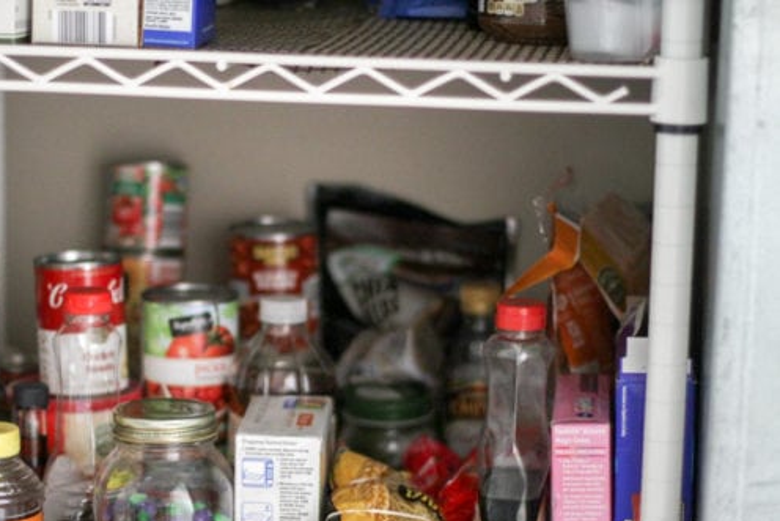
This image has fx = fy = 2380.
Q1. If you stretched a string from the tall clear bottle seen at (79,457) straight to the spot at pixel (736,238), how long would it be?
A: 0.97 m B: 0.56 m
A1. B

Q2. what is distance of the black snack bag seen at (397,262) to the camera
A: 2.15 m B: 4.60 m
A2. A

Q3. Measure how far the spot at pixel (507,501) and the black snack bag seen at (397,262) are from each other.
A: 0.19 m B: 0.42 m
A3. B

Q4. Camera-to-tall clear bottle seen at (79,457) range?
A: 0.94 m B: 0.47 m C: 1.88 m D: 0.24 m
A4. C

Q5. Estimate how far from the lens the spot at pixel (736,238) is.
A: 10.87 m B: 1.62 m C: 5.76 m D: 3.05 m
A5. B

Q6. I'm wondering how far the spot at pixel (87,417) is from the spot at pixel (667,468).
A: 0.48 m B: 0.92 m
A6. A

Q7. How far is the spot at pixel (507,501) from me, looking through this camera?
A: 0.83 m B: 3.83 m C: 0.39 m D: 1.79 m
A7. D

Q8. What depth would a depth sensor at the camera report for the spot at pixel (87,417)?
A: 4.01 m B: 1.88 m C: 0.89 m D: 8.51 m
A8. B

